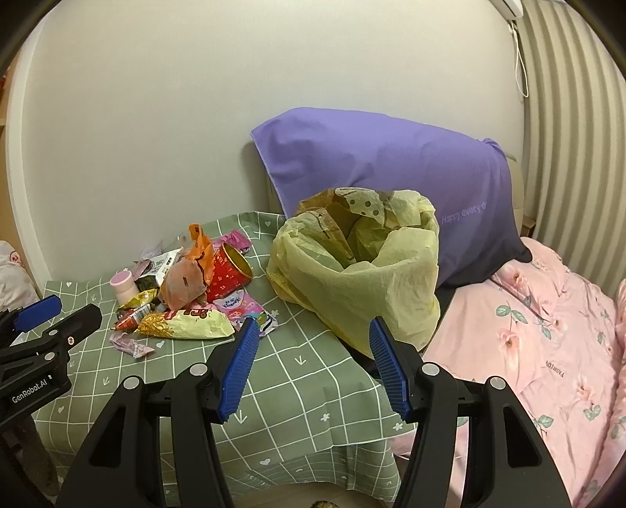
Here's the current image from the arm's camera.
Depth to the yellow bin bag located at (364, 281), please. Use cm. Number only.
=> 23.4
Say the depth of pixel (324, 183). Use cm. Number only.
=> 44.5
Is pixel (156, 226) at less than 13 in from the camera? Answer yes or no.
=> No.
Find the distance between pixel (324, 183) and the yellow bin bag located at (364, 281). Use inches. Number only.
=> 10.8
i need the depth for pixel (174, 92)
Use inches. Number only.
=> 13.0
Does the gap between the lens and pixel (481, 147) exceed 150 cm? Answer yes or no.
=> No.
